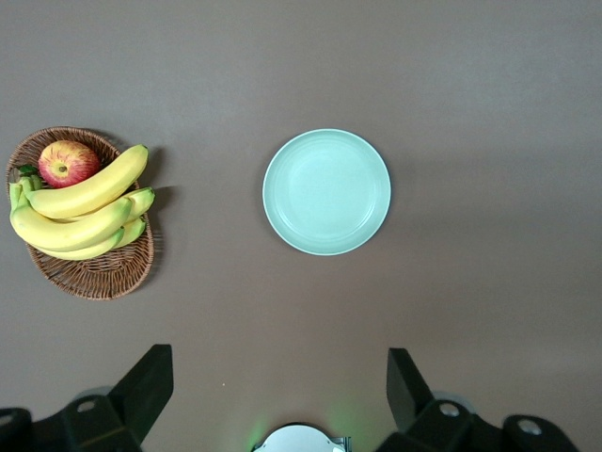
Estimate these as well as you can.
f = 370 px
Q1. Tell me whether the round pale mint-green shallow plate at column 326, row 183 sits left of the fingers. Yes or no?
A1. no

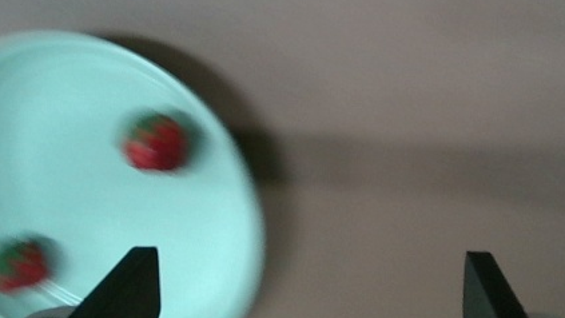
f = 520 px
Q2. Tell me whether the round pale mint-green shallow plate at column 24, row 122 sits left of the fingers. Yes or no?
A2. yes

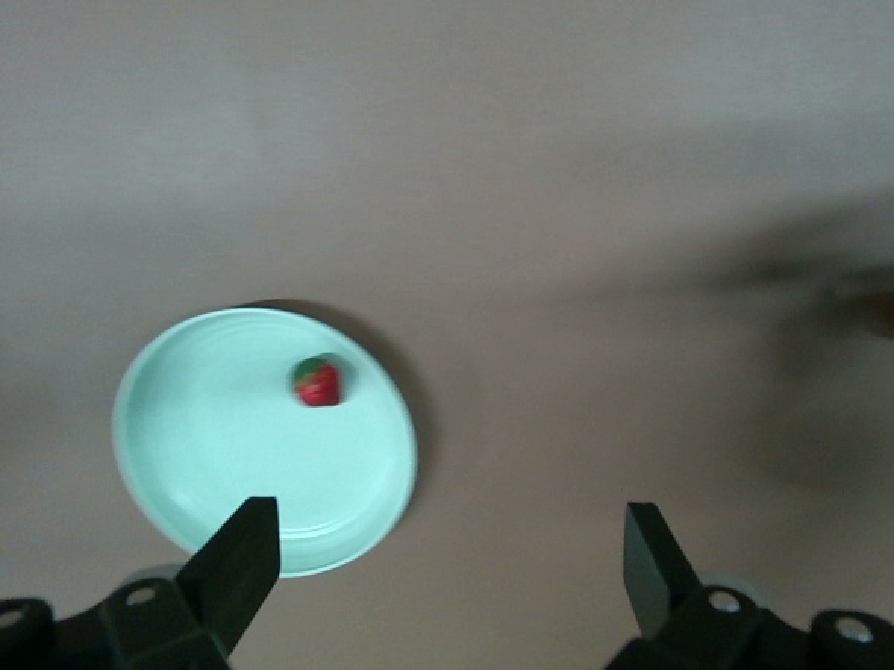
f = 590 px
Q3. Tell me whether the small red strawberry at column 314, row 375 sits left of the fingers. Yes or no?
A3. yes

